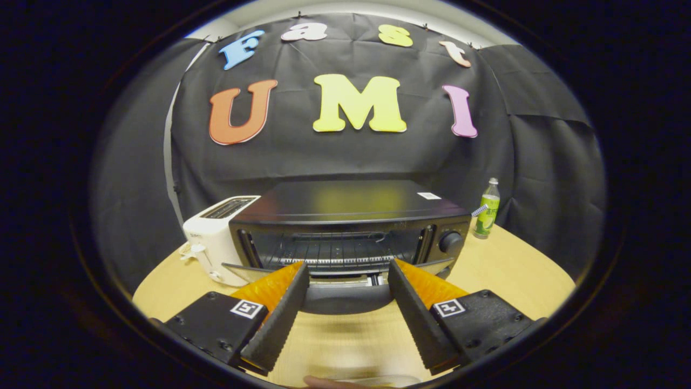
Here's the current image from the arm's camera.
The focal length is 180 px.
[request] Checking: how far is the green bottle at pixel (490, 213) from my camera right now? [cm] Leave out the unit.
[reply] 38.0
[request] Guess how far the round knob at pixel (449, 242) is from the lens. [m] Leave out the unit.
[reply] 0.190
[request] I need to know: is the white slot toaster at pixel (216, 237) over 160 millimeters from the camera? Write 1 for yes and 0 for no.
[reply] 1
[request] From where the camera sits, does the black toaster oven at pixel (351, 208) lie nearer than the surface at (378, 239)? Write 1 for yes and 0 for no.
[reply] 1
